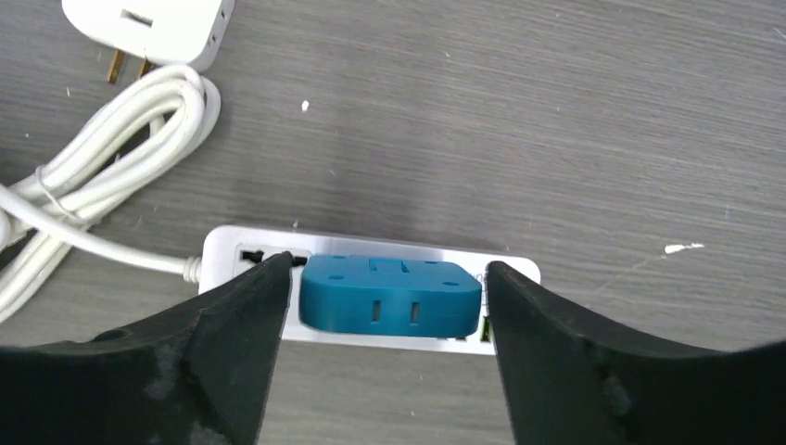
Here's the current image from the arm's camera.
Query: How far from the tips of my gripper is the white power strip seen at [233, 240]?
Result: roughly 7.5 cm
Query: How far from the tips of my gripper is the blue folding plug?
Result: roughly 3.0 cm
